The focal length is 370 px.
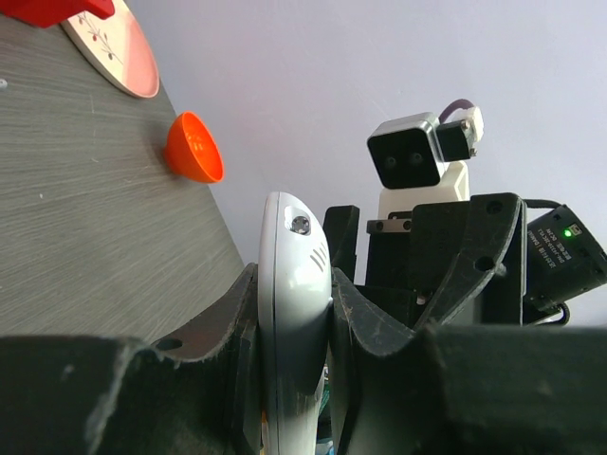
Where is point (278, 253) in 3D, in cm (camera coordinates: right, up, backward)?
(-0.6, -0.6, -9.2)

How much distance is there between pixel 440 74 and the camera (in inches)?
25.25

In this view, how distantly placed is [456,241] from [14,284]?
292mm

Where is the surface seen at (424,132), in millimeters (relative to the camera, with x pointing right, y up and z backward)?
(69, 56, -215)

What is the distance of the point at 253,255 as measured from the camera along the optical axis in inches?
28.70

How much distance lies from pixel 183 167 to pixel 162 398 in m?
0.525

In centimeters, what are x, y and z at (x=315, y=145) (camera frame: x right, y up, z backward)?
(2.0, 15.3, -67.9)

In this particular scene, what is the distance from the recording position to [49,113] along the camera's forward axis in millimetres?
353

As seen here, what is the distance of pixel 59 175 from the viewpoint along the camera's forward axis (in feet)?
1.098

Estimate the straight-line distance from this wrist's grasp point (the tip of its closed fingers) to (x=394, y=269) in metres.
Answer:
0.098

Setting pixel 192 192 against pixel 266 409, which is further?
pixel 192 192

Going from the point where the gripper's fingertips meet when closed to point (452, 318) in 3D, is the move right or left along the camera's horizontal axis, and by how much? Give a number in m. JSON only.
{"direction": "right", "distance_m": 0.064}

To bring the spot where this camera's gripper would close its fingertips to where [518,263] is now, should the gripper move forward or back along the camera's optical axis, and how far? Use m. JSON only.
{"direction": "forward", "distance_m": 0.024}

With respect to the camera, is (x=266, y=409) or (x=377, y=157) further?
(x=377, y=157)

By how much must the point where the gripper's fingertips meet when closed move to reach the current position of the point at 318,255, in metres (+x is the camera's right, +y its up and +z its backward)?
(0.007, 0.011, 0.052)

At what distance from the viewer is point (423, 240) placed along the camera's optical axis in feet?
0.690

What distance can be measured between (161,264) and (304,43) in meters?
0.452

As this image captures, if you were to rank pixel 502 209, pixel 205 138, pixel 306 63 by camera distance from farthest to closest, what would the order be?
1. pixel 306 63
2. pixel 205 138
3. pixel 502 209

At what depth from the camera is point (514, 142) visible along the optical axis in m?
0.658

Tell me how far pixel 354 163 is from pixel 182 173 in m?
0.305

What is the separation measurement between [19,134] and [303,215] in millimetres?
325

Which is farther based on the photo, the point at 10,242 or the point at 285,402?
the point at 10,242

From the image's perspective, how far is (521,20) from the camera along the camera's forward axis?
24.12 inches

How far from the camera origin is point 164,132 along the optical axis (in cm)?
58.2

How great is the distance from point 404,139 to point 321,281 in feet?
0.511

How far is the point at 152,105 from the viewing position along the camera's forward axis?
572 mm

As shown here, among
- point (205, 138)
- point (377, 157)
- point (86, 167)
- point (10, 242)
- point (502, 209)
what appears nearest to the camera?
point (502, 209)
